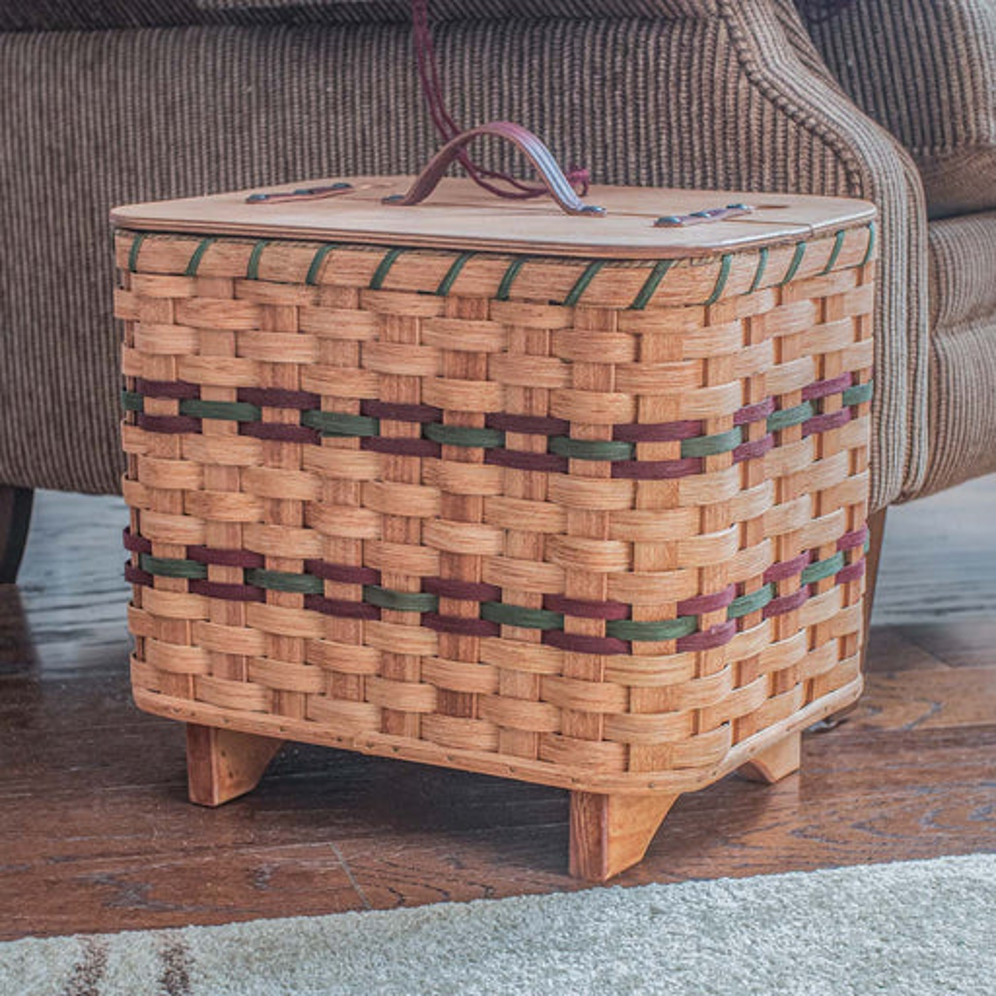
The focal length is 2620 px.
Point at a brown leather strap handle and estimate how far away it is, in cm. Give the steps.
Position in the image: (522, 144)
Edge pixels: (386, 197), (604, 209)
Span in pixels = √((604 − 386)² + (209 − 197)²) = 218 px
Real span ≈ 12.1 cm
Distance = focal length × real span / span in pixels = 2620 × 12.1 / 218 = 145.4 cm
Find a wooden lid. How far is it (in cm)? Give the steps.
Position in the image: (502, 218)
Edge pixels: (111, 213), (870, 218)
Span in pixels = √((870 − 111)² + (218 − 213)²) = 759 px
Real span ≈ 41.1 cm
Distance = focal length × real span / span in pixels = 2620 × 41.1 / 759 = 141.9 cm
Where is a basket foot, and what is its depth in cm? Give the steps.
Position in the image: (611, 831)
Edge pixels: (570, 860), (675, 796)
Span in pixels = √((675 − 570)² + (860 − 796)²) = 123 px
Real span ≈ 6.6 cm
Distance = focal length × real span / span in pixels = 2620 × 6.6 / 123 = 140.6 cm
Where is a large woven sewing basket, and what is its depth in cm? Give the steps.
Position in the image: (500, 475)
Edge pixels: (127, 452), (862, 498)
Span in pixels = √((862 − 127)² + (498 − 452)²) = 736 px
Real span ≈ 39.4 cm
Distance = focal length × real span / span in pixels = 2620 × 39.4 / 736 = 140.3 cm
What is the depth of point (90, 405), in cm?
180.7
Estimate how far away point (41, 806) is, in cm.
152.0
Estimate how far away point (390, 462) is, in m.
1.40
